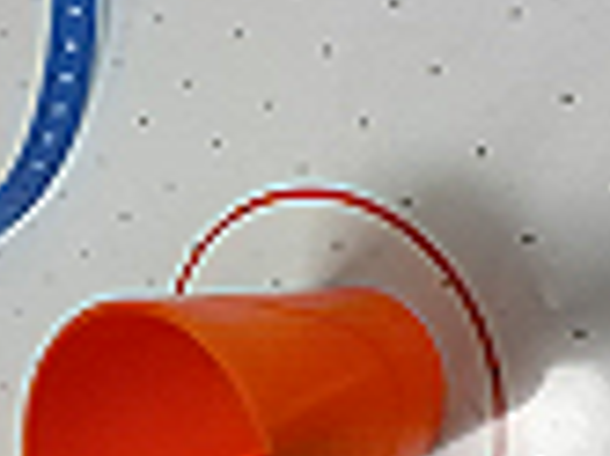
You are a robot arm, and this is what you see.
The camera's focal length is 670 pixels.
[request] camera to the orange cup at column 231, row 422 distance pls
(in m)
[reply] ~0.182 metres
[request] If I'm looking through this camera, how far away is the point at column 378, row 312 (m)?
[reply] ~0.171 metres
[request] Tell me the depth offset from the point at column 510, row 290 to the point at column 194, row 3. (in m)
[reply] ~0.063 metres
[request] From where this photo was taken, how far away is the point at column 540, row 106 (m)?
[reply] ~0.157 metres
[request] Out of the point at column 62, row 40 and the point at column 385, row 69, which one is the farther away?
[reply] The point at column 62, row 40
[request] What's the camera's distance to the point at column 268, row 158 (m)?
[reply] ~0.211 metres
